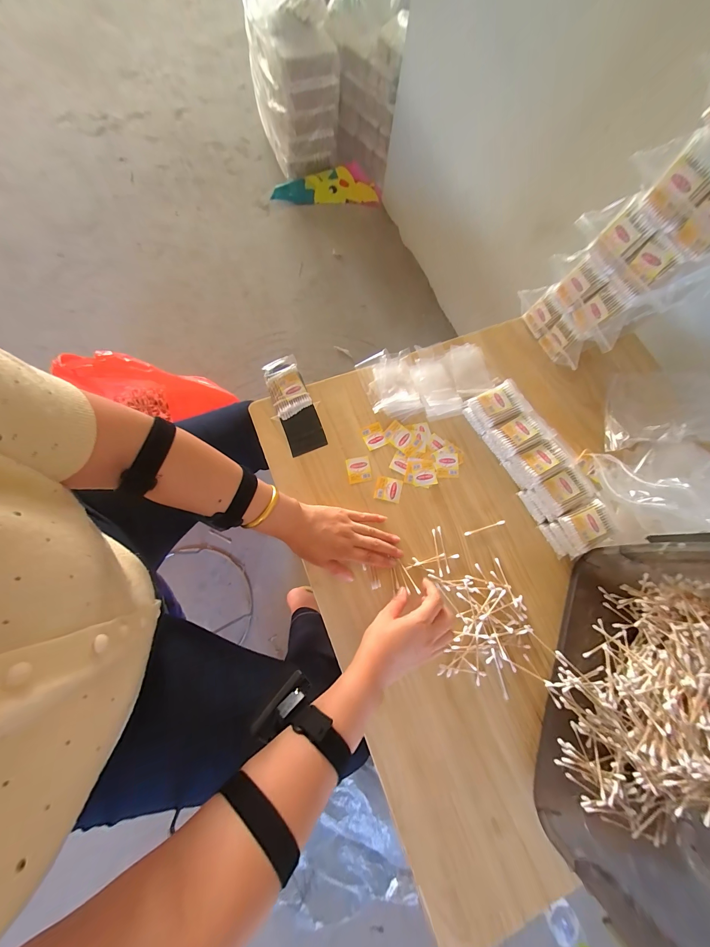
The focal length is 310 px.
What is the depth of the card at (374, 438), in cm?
54.6
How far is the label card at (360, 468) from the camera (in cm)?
52.7
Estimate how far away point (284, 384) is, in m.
0.542
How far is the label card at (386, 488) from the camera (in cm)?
51.7
